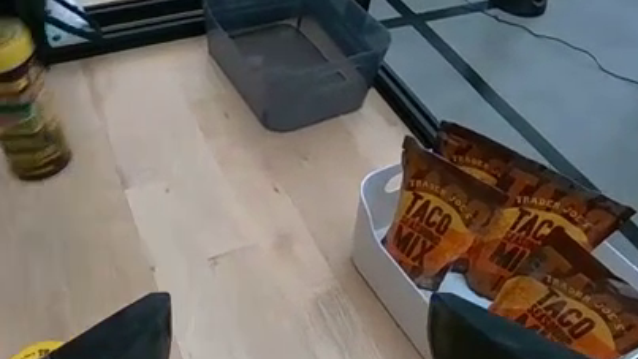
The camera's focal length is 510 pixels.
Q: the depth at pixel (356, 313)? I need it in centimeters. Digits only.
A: 40.7
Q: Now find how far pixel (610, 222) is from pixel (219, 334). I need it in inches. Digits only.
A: 10.9
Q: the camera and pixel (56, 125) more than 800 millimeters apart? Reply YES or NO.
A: NO.
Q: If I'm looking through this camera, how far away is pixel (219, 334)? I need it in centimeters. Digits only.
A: 37.5
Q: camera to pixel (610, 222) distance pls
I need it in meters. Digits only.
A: 0.356
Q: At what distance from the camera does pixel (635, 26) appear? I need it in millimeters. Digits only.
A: 2579
